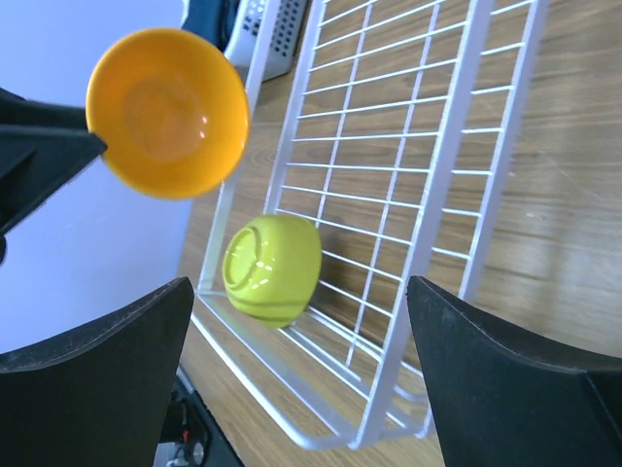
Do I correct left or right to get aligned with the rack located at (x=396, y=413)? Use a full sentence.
To center on the rack located at (x=396, y=413), the arm must translate right.
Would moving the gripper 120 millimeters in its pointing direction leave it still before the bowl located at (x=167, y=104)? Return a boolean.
true
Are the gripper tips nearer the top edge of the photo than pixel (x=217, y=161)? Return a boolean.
False.
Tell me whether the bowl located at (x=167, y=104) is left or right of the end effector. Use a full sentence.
Aligning the TCP with the bowl located at (x=167, y=104) requires a shift to the left.
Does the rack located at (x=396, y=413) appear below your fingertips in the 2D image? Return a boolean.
True.
